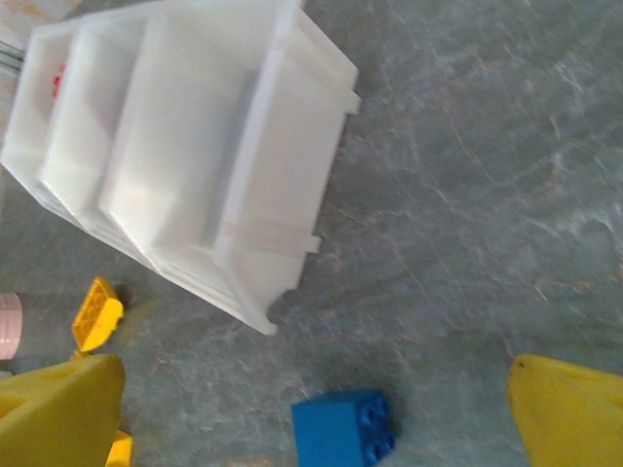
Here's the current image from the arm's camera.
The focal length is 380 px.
In a list sorted by decreasing x-coordinate, would an object exactly at the image centre come before or after the pink cup? -> Before.
With two side-by-side cameras at this spot, which would have the bigger pixel offset between views: the pink cup or the yellow lego near (93, 326)? -> The yellow lego.
A time-of-flight sensor at the camera times light round trips. Which gives the shorter round trip: the pink cup or the yellow lego near (93, 326)? -> The yellow lego.
